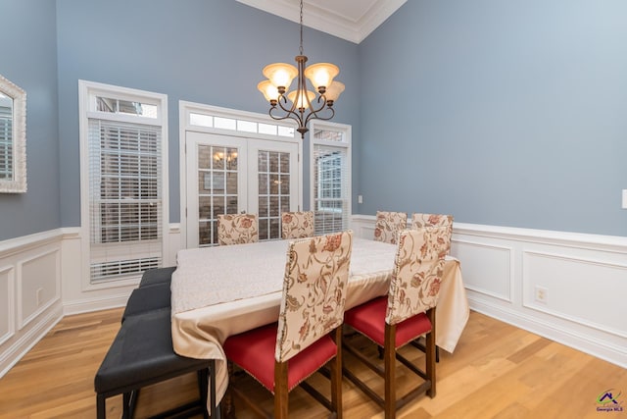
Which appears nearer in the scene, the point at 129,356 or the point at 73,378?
the point at 129,356

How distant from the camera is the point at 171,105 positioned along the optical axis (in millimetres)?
3051

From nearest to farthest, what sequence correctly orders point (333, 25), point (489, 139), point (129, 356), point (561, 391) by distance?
point (129, 356) < point (561, 391) < point (489, 139) < point (333, 25)

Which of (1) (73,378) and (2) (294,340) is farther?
(1) (73,378)

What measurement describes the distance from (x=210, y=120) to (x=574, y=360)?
13.5 feet

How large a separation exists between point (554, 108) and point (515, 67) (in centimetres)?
55

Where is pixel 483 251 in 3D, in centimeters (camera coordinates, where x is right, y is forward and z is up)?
(173, 267, -43)

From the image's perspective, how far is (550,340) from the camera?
217cm

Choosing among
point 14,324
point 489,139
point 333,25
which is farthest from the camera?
point 333,25

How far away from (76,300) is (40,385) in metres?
1.26

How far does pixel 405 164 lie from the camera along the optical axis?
3578 mm

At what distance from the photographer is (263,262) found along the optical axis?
1858 millimetres

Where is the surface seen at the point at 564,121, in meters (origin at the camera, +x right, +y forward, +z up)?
(2.04, 2.13, 0.72)

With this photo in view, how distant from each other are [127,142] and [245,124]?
1352 mm

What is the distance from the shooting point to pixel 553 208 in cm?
221

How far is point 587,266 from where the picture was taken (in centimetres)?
201

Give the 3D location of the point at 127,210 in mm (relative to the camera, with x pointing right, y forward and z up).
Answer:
(-2056, 2910, -11)

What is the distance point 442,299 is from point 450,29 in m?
2.97

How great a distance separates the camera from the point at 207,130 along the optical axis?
3.23 meters

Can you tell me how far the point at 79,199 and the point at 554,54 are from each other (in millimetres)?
4575

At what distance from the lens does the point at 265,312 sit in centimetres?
125

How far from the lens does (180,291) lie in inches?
51.4

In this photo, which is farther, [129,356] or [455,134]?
[455,134]
